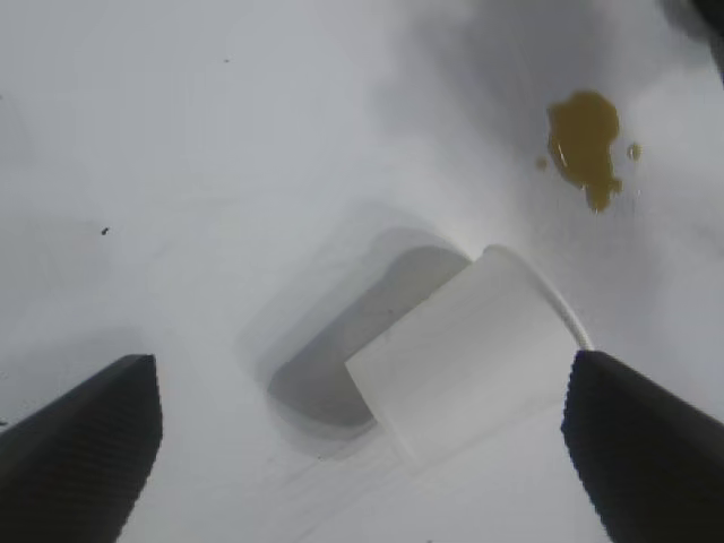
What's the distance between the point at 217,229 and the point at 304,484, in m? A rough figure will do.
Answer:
0.11 meters
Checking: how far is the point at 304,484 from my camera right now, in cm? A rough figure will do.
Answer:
25 centimeters
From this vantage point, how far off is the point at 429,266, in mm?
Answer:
262 millimeters
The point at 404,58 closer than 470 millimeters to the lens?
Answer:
yes
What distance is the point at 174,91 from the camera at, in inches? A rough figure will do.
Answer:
9 inches
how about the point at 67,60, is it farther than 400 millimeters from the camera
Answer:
no
